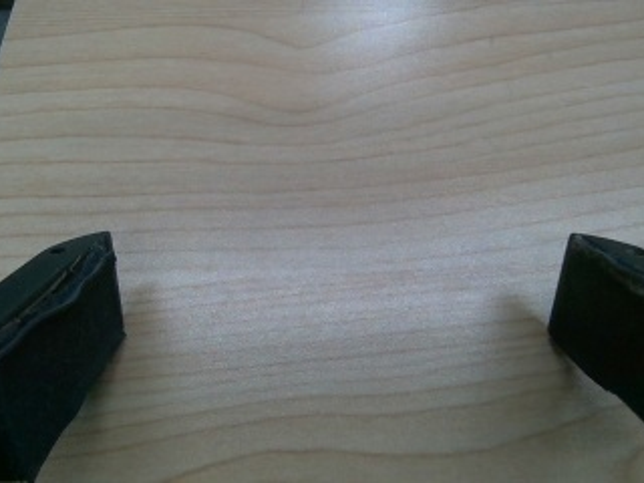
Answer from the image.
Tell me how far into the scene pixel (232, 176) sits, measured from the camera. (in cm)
It's 11.5 centimeters away.
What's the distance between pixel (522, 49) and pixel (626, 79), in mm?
Close to 31 millimeters.
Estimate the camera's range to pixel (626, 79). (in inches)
Maybe 5.3 inches.
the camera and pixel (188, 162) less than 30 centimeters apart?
Yep
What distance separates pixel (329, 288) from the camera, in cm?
The camera is 10.4 centimeters from pixel (329, 288).
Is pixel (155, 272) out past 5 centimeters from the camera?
Yep
